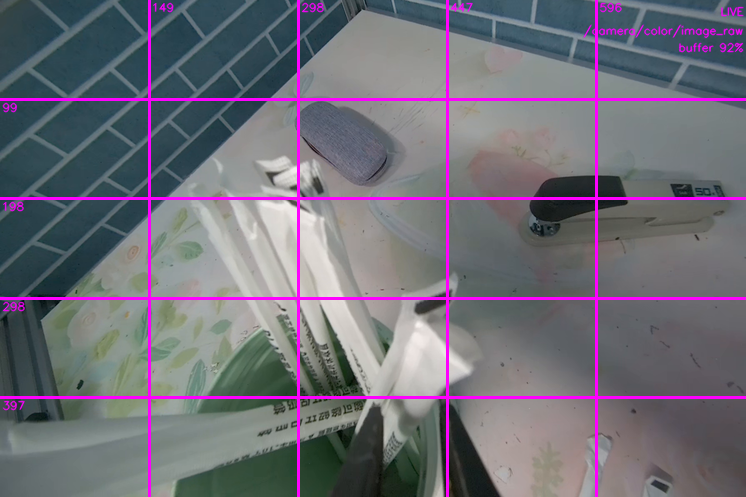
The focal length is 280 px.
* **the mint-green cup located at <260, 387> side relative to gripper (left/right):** left
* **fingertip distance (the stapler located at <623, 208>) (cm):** 23.7
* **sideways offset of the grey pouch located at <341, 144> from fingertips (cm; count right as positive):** -8.1
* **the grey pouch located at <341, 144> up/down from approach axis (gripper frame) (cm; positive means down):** -4.7
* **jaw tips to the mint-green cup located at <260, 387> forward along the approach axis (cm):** 4.0
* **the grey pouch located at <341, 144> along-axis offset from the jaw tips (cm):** 31.0
